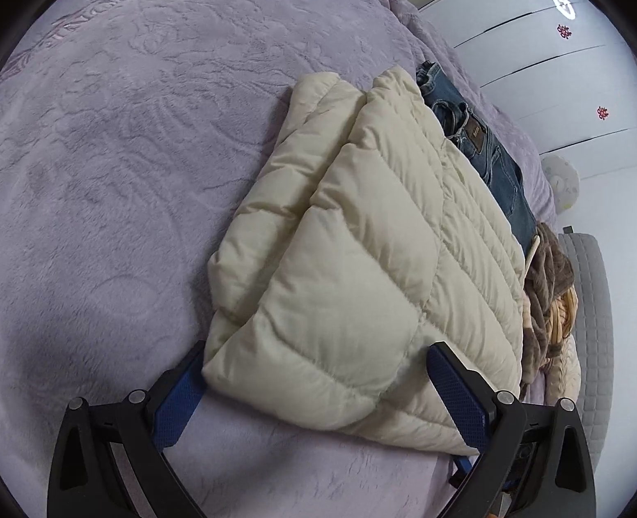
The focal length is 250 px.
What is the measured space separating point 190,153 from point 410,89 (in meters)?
0.167

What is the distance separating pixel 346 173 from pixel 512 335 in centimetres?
21.7

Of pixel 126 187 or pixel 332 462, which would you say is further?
pixel 332 462

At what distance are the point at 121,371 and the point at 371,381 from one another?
105mm

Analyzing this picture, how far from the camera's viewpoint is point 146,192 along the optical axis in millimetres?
92

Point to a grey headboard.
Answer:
(590, 318)

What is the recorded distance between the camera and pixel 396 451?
16.2cm

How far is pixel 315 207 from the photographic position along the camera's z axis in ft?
0.294

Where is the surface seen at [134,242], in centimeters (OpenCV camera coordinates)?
(-7.8, -0.8, 8.7)

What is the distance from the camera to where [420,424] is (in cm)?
11.3

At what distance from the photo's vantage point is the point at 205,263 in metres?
0.107

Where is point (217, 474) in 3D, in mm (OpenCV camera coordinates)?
(-52, 107, 85)

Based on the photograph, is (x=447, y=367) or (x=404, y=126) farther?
(x=404, y=126)

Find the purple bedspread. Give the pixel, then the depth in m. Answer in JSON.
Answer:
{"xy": [113, 174], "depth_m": 0.082}

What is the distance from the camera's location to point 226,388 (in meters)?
0.073

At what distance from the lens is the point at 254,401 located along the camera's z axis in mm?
75

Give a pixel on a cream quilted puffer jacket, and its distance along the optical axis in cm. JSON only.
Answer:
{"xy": [360, 252], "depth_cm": 9.0}

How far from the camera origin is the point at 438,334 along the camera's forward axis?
0.114 meters

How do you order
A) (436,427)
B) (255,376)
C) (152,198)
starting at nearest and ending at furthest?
(255,376)
(152,198)
(436,427)

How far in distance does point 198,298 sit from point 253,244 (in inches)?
1.44
